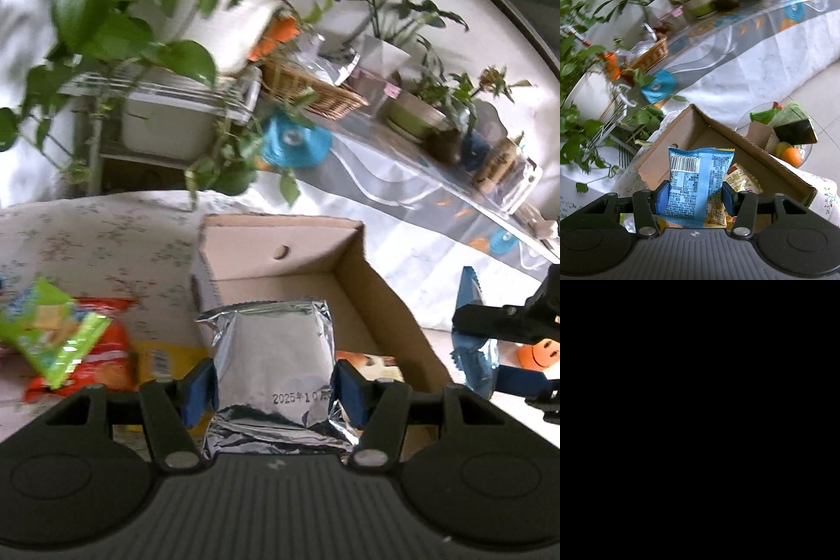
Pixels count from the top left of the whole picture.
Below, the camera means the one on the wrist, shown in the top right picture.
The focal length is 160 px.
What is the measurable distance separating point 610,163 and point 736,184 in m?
0.584

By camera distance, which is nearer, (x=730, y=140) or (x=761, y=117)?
(x=730, y=140)

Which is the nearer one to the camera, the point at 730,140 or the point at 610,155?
the point at 730,140

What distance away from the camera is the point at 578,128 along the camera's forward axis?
0.339m

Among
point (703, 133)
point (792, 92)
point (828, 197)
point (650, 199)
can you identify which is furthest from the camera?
point (792, 92)

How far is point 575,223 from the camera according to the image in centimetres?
4.7

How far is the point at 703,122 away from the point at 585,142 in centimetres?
34.7

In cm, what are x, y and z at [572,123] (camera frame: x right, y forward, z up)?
(-32.5, 31.5, 4.5)

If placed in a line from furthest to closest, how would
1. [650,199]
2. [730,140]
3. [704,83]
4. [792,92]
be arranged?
1. [792,92]
2. [704,83]
3. [730,140]
4. [650,199]

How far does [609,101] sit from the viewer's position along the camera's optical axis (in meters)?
0.405

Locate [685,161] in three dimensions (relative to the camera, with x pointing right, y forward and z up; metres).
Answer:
(-0.012, 0.134, -0.018)

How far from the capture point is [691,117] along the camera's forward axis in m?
0.352

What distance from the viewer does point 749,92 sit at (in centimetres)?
58.2

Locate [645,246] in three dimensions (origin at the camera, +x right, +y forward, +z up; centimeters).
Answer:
(-1.9, 4.5, -3.7)

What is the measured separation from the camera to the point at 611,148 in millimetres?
684

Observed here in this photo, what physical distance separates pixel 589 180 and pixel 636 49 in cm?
48.7

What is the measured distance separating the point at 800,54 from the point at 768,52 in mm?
182

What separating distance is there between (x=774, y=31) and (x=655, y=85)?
1.460ft

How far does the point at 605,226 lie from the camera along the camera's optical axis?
0.050 meters

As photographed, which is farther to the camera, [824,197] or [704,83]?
[704,83]

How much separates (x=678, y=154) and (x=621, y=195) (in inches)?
17.75

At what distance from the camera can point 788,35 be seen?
436mm

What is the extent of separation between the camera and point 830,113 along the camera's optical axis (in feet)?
1.668
